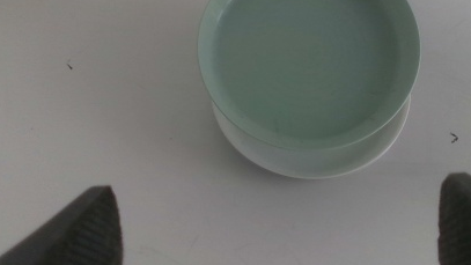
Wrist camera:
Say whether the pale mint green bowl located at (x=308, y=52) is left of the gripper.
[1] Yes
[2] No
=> [2] No
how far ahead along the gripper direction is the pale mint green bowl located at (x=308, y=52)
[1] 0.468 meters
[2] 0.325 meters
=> [2] 0.325 meters
